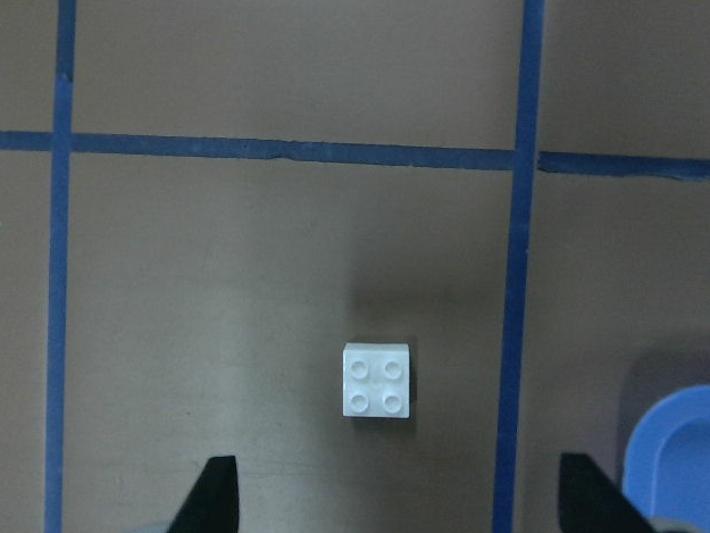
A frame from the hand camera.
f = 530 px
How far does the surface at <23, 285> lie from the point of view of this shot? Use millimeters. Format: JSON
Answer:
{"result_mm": 265}
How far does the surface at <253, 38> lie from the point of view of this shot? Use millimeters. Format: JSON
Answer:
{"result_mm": 251}
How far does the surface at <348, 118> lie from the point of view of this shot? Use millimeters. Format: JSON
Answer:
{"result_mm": 247}
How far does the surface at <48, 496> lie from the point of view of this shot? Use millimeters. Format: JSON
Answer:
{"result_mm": 271}
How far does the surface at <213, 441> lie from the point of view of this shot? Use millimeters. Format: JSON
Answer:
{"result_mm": 261}
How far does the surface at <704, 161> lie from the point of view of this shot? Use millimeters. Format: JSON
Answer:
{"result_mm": 236}
